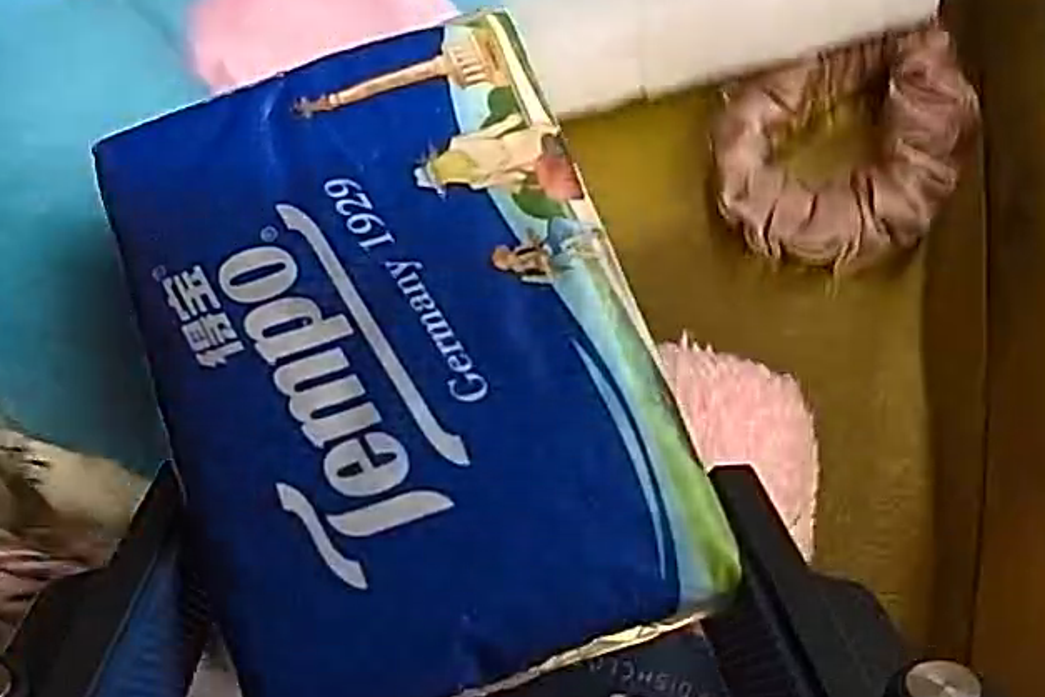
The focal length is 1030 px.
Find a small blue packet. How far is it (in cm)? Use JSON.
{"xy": [444, 477], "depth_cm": 10.0}
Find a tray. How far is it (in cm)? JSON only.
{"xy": [944, 372], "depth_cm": 19.7}
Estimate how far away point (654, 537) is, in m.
0.096
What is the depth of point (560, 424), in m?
0.101
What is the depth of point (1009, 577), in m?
0.154
